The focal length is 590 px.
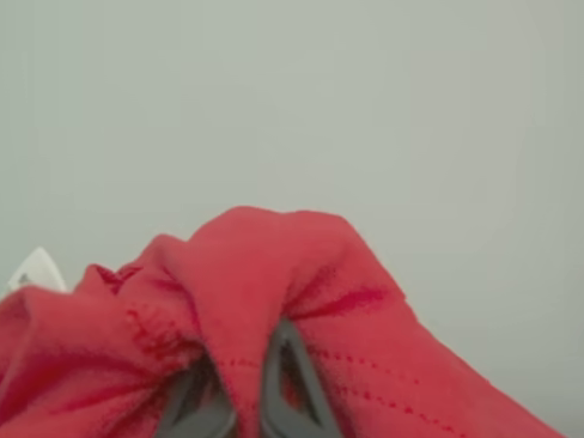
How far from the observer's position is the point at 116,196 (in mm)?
615

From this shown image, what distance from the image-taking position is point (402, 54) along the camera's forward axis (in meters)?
0.58

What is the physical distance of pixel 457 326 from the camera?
643mm

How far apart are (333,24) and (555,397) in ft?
1.55

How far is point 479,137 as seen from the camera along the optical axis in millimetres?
594

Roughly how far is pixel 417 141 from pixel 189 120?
224mm

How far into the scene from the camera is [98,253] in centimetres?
63.0

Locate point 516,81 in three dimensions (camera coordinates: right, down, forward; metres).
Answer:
(0.208, -0.126, 0.580)

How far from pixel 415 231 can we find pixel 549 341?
0.20 m

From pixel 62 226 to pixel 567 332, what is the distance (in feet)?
1.83

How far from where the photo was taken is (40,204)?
61.9 centimetres

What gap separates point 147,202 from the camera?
2.022 ft

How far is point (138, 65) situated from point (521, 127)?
0.37 metres

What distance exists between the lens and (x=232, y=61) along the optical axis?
0.58m

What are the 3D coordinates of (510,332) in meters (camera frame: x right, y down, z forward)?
(0.237, 0.123, 0.644)

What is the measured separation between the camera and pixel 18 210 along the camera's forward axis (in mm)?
620

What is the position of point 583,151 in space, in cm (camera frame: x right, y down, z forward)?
(28.0, -6.4, 59.4)

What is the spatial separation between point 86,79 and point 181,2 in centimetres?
11.8
